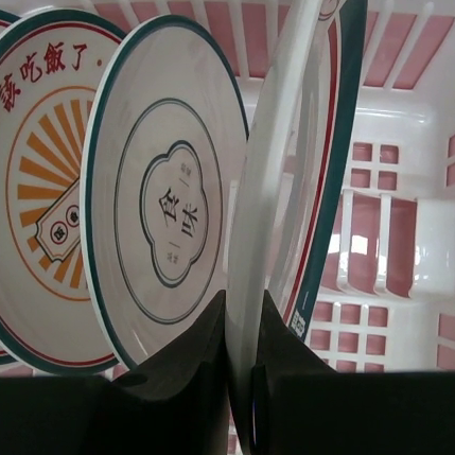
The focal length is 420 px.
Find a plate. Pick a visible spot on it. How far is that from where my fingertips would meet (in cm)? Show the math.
Where the fingertips would meet: pixel (245, 299), depth ≈ 14.9 cm
Plate: pixel (25, 101), depth ≈ 17.6 cm
Ahead = object depth − fingertip depth = 17.6 − 14.9 = 2.7 cm
Right of the fingertips ≈ -9.4 cm
Down from the fingertips ≈ -8.0 cm
Straight-line distance = √(ahead² + right² + down²) = √(2.7² + (-9.4)² + (-8.0)²) = 12.6 cm
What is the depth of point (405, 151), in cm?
30.9
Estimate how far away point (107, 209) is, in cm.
15.6
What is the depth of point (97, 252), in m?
0.14
